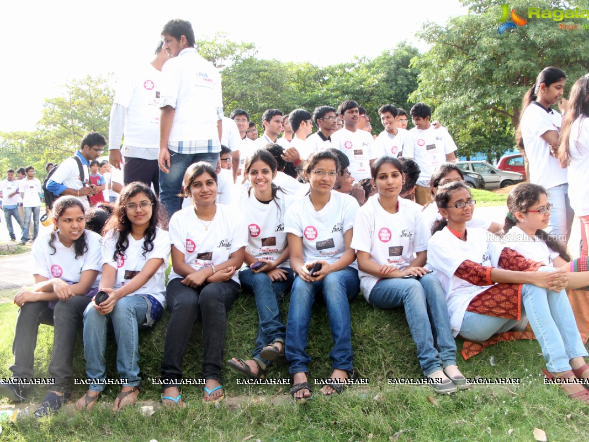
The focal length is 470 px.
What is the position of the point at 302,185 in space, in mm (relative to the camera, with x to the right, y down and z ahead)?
(78, -359, 4726)

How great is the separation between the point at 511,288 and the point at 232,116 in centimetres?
597

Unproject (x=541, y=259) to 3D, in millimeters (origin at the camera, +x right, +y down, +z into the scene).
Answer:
(1789, 281, 3379)

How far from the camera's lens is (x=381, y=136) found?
7343mm

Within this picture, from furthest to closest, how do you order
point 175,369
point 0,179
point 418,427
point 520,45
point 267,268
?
point 0,179 → point 520,45 → point 267,268 → point 175,369 → point 418,427

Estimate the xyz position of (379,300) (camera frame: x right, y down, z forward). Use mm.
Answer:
(638, 594, 3512)

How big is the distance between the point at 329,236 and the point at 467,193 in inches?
43.7

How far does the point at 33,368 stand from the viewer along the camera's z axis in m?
3.56

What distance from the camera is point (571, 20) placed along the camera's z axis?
15619mm

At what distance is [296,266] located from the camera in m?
3.61

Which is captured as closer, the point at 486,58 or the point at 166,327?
the point at 166,327

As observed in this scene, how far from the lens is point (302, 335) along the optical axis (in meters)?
3.23

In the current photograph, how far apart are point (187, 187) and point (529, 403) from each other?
9.33 feet

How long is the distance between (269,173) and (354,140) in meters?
2.60

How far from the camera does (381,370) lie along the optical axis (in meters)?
3.34

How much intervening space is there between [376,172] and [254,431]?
2074mm

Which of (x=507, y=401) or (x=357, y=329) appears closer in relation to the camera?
(x=507, y=401)

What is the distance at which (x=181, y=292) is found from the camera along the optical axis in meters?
3.49

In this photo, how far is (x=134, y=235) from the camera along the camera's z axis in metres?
3.72

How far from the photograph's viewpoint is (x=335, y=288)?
11.1 ft

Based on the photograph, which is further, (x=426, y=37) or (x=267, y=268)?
(x=426, y=37)

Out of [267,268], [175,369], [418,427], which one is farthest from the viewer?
[267,268]

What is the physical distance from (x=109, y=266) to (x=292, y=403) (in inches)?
67.2
